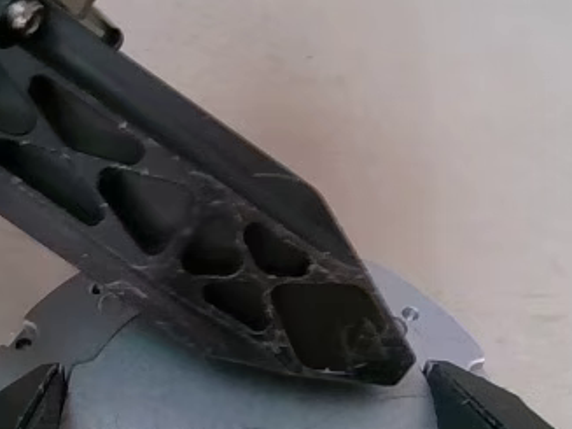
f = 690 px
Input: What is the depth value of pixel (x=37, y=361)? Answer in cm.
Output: ~10.1 cm.
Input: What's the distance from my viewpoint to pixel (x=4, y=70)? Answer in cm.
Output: ~8.6 cm.
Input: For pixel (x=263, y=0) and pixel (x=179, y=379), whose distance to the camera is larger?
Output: Pixel (x=263, y=0).
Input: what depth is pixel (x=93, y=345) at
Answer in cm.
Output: ~10.3 cm.
